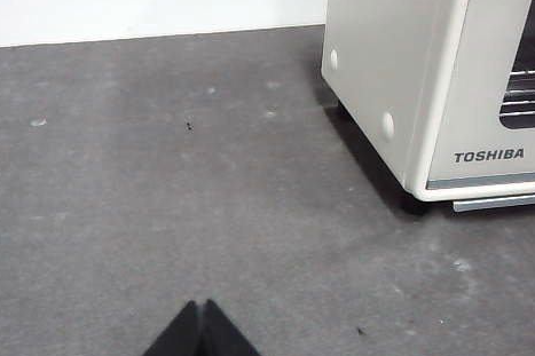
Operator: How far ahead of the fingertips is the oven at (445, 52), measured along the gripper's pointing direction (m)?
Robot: roughly 0.169m
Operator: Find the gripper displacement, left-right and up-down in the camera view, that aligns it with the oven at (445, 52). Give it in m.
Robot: right 0.122m, up 0.044m
